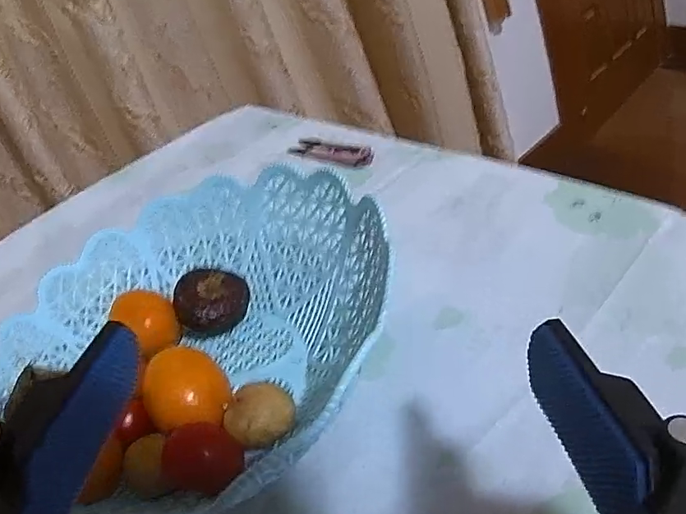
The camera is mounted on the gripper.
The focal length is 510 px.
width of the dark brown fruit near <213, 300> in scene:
3.9 cm
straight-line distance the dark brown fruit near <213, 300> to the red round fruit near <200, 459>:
9.8 cm
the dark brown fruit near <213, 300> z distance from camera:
24.1 cm
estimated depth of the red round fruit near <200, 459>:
15.3 cm
